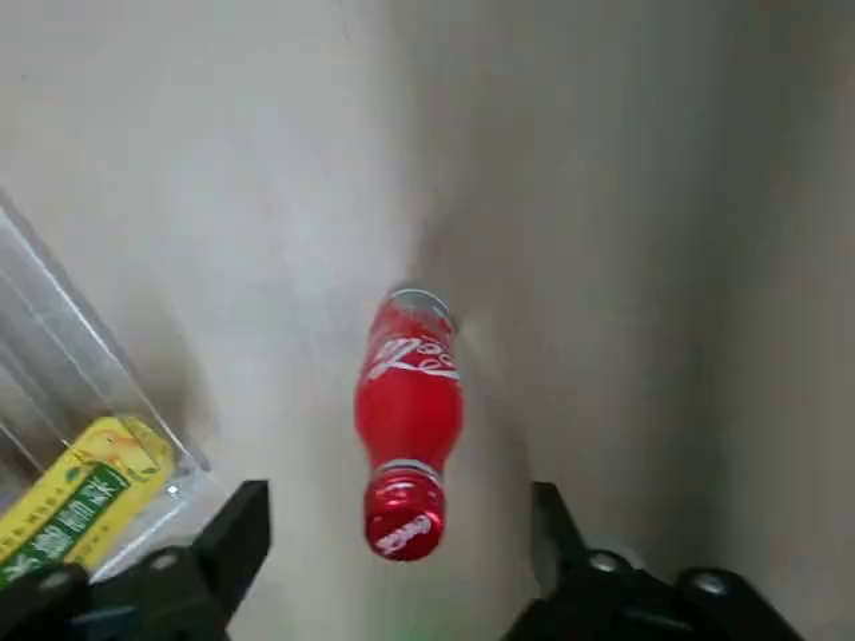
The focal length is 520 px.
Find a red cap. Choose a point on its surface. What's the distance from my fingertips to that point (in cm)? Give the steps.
Where the fingertips would meet: pixel (402, 496), depth ≈ 15.6 cm
Red cap: pixel (405, 514), depth ≈ 17.4 cm
Ahead = object depth − fingertip depth = 17.4 − 15.6 = 1.8 cm
Right of the fingertips ≈ 0.0 cm
Down from the fingertips ≈ 1.2 cm
Total distance = √(ahead² + right² + down²) = √(1.8² + 0.0² + 1.2²) = 2.2 cm
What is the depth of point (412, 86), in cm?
28.9
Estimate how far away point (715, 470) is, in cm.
38.5
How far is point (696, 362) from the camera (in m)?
0.352
